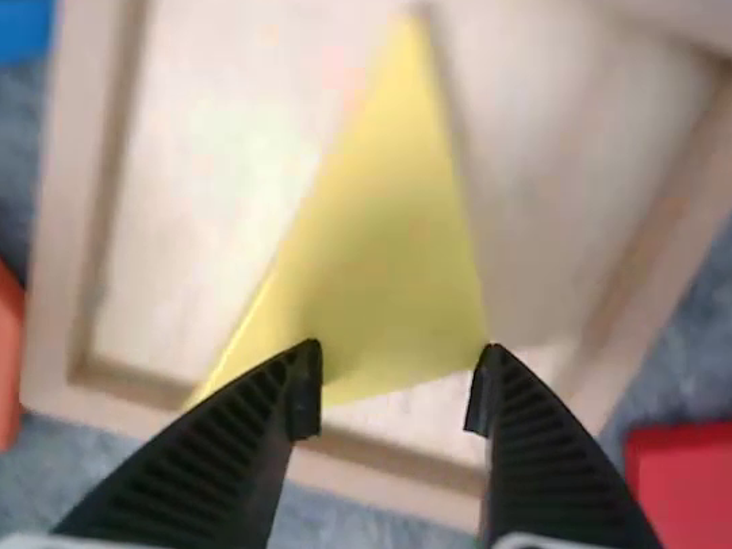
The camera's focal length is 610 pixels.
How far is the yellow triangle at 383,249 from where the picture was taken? 11.9 centimetres
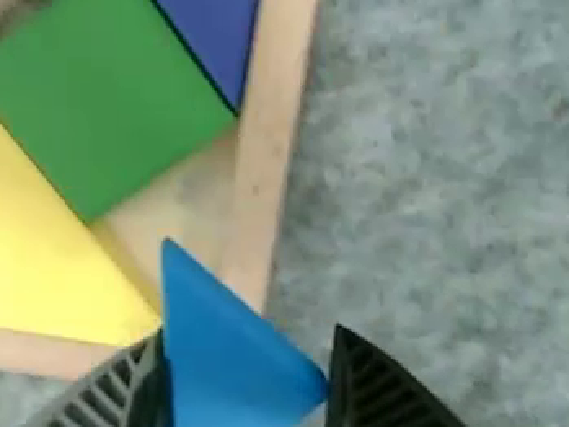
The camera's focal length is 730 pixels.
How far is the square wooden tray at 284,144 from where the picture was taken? 13.6 centimetres
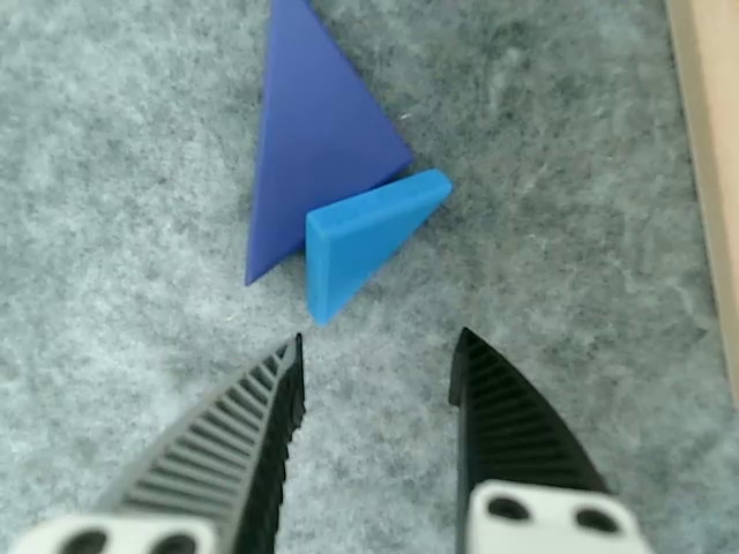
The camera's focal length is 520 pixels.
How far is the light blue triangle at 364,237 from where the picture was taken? 11.5 centimetres
